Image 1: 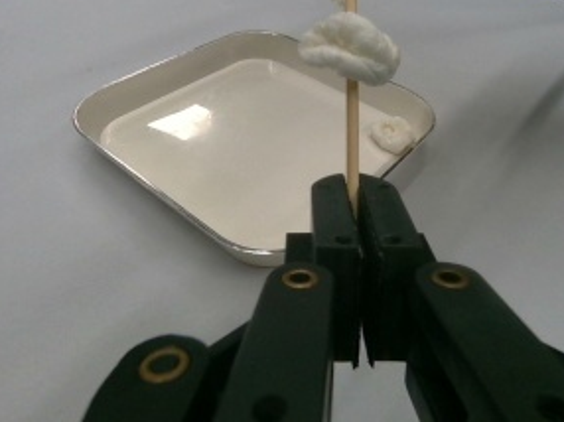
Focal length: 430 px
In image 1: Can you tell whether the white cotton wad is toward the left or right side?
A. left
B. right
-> B. right
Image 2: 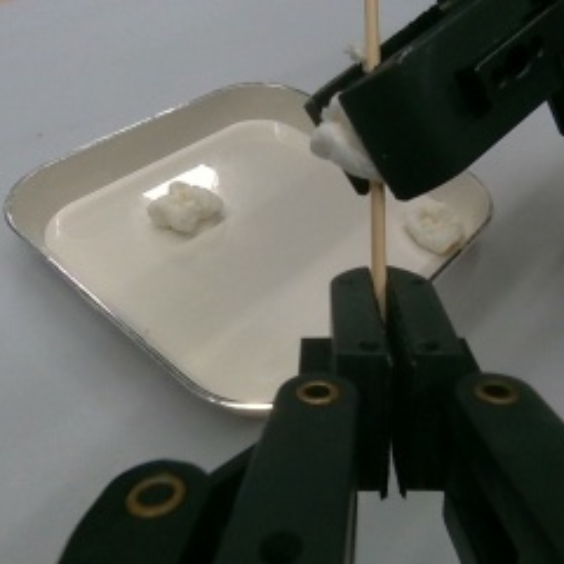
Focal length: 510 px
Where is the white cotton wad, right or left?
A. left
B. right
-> A. left
